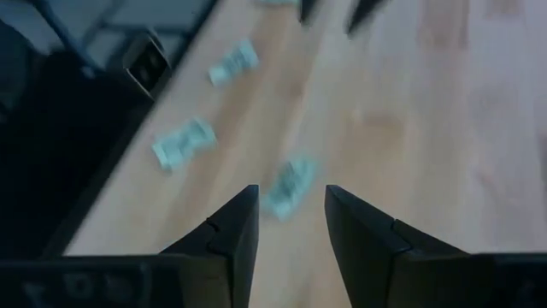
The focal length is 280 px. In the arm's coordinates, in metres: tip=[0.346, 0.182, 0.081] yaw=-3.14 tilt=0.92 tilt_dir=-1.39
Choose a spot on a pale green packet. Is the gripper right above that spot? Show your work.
Pale green packet: pixel (291, 186)
Going straight down, the gripper lands at: (318, 248)
Offset right in the picture ≈ -0.015 m
Offset up in the picture ≈ 0.044 m
Picture right, in the arm's axes = (cos(yaw), sin(yaw)) = (cos(-3.14), sin(-3.14)) = (-1.000, -0.002)
Picture up, in the arm's axes = (-sin(yaw), cos(yaw)) = (0.002, -1.000)
Move = offset right · picture right + offset up · picture up = -0.015 · (-1.000, -0.002) + 0.044 · (0.002, -1.000) = (0.015, -0.044) m
New position = tip + move = (0.346, 0.182) + (0.015, -0.044) = (0.361, 0.138) m
Length of the move = √(0.015² + (-0.044)²) = 0.046 m
Lined up (within 0.02 m)? 0.046 ≥ 0.02, so no
